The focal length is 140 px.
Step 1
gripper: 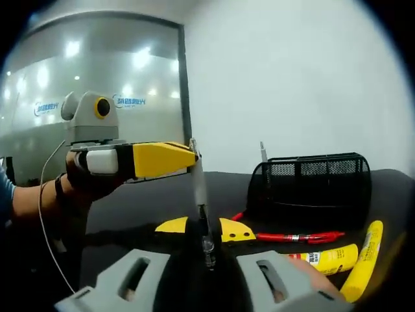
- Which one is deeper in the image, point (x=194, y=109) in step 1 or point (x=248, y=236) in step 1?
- point (x=194, y=109) in step 1
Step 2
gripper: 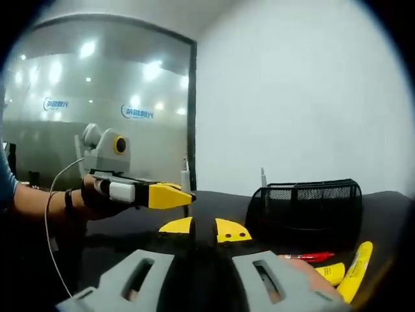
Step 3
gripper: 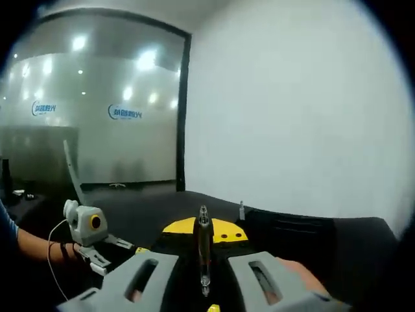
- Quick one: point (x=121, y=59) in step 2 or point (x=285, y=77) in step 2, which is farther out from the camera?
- point (x=121, y=59) in step 2
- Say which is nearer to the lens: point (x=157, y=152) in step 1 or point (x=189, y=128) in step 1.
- point (x=157, y=152) in step 1
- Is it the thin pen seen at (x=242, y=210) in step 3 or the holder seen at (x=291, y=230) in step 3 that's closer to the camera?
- the holder
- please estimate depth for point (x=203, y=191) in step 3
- 85.9 cm
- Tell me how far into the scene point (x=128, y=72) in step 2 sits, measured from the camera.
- 76.4 cm
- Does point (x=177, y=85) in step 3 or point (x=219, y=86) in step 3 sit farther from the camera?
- point (x=177, y=85) in step 3
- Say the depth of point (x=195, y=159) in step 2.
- 102.9 cm
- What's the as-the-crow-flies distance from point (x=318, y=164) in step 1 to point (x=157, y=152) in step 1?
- 25.0 cm
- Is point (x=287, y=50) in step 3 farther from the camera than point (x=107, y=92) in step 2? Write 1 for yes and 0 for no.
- 0
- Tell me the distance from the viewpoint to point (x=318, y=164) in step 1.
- 18.1 cm
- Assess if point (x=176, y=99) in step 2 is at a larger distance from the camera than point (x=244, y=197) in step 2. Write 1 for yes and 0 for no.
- 1
